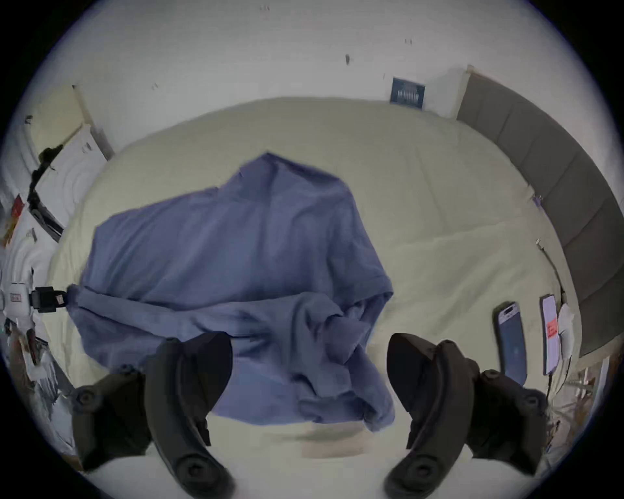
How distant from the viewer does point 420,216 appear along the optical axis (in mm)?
246

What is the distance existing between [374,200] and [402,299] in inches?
5.87

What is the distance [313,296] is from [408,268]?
0.12 m

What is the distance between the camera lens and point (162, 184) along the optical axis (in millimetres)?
321

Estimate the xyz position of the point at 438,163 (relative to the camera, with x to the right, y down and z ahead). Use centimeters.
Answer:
(27.9, -19.1, 31.8)

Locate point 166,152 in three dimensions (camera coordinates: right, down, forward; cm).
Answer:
(-47.8, -31.9, 42.4)

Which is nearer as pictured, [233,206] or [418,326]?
[418,326]

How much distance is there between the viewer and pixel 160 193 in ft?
1.00

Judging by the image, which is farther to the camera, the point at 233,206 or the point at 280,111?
the point at 280,111

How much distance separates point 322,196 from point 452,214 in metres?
0.22

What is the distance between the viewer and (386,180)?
0.29 metres

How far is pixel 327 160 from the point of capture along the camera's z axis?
0.32 m

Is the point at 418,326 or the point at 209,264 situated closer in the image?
the point at 418,326

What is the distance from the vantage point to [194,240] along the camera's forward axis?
23.8 cm

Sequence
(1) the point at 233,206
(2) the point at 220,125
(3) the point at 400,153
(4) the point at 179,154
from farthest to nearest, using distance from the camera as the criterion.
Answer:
(2) the point at 220,125 > (4) the point at 179,154 > (3) the point at 400,153 > (1) the point at 233,206

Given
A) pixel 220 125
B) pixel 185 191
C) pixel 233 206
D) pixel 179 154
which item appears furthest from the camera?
pixel 220 125

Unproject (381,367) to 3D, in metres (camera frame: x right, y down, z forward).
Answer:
(0.072, 0.122, 0.159)

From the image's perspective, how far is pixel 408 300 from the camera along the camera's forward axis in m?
0.19

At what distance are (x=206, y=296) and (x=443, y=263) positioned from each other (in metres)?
0.31

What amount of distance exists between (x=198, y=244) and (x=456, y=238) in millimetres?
383

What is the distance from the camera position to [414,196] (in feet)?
0.87

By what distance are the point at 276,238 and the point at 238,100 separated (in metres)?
0.88

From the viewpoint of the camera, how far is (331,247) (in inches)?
8.67
